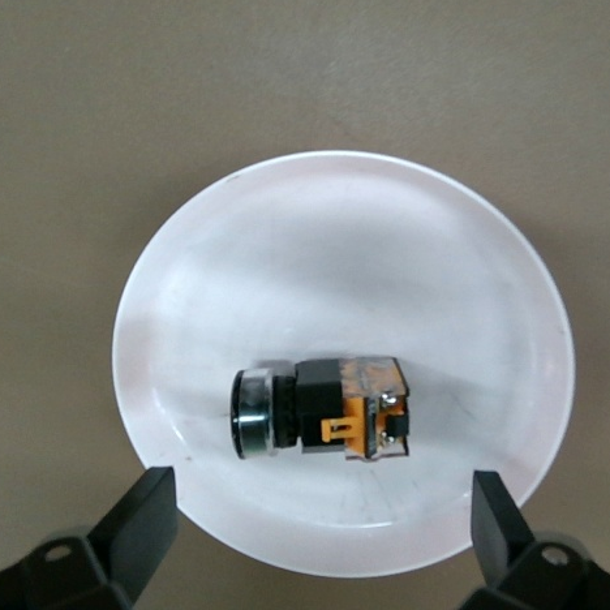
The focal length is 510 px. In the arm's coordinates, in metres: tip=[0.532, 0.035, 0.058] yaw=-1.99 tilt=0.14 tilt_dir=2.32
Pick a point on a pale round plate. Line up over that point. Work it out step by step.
Pale round plate: at (316, 254)
Where the gripper would land: (335, 444)
Error right in the image ≈ -0.010 m
Error up in the image ≈ 0.066 m
Image right, in the arm's axes = (cos(yaw), sin(yaw)) = (cos(-1.99), sin(-1.99)) = (-0.407, -0.913)
Image up, in the arm's axes = (-sin(yaw), cos(yaw)) = (0.913, -0.407)
Move = error right · image right + error up · image up = -0.010 · (-0.407, -0.913) + 0.066 · (0.913, -0.407) = (0.064, -0.018) m
Target = tip + move = (0.532, 0.035) + (0.064, -0.018) = (0.596, 0.017) m
Distance to move = √(0.064² + (-0.018)²) = 0.066 m
Already lined up (within 0.02 m)? 0.066 ≥ 0.02, so no
